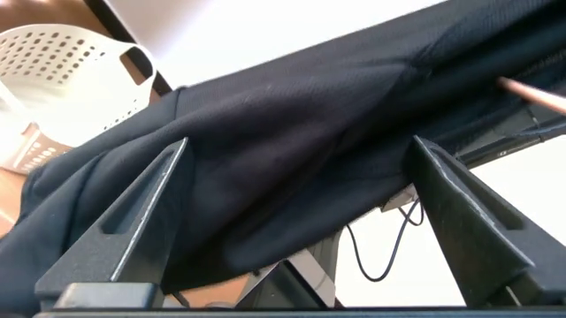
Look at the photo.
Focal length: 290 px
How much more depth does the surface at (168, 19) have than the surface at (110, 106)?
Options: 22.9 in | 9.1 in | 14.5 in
9.1 in

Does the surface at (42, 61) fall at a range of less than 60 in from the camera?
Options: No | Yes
Yes

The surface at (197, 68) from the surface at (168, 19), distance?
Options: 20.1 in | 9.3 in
9.3 in

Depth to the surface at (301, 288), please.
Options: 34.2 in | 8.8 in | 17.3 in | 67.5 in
17.3 in

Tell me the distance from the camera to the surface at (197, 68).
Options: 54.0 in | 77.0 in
54.0 in

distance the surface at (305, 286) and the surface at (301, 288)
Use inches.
0.3 in

